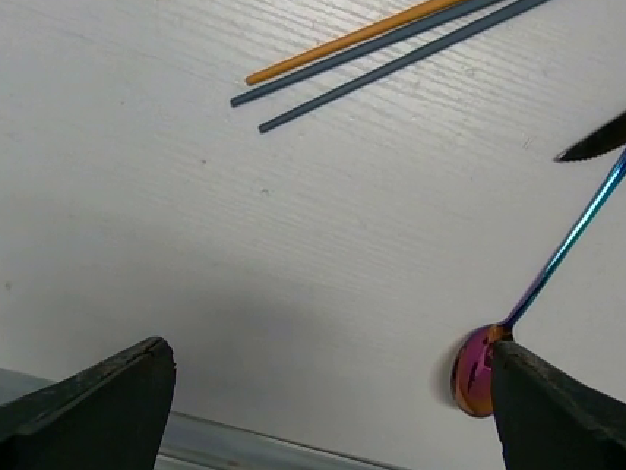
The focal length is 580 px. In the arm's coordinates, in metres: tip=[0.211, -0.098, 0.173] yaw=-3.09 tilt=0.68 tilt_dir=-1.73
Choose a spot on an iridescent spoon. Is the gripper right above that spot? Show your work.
Iridescent spoon: pixel (470, 378)
Spot straight below the gripper: (289, 252)
Gap right in the image ≈ 0.095 m
Gap up in the image ≈ -0.068 m
Image right, in the arm's axes = (cos(yaw), sin(yaw)) = (cos(-3.09), sin(-3.09)) = (-0.999, -0.052)
Image up, in the arm's axes = (-sin(yaw), cos(yaw)) = (0.052, -0.999)
Move = gap right × image right + gap up × image up = 0.095 × (-0.999, -0.052) + (-0.068) × (0.052, -0.999) = (-0.098, 0.063) m
Goal = tip + move = (0.211, -0.098) + (-0.098, 0.063) = (0.113, -0.035) m
Distance to move = √((-0.098)² + 0.063²) = 0.117 m
Lined up (within 0.02 m)? 0.117 ≥ 0.02, so no
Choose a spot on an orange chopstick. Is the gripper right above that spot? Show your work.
Orange chopstick: pixel (366, 34)
Spot straight below the gripper: (289, 252)
Gap right in the image ≈ 0.040 m
Gap up in the image ≈ 0.110 m
Image right, in the arm's axes = (cos(yaw), sin(yaw)) = (cos(-3.09), sin(-3.09)) = (-0.999, -0.052)
Image up, in the arm's axes = (-sin(yaw), cos(yaw)) = (0.052, -0.999)
Move = gap right × image right + gap up × image up = 0.040 × (-0.999, -0.052) + 0.110 × (0.052, -0.999) = (-0.034, -0.112) m
Goal = tip + move = (0.211, -0.098) + (-0.034, -0.112) = (0.177, -0.210) m
Distance to move = √((-0.034)² + (-0.112)²) = 0.117 m
Lined up (within 0.02 m)? 0.117 ≥ 0.02, so no
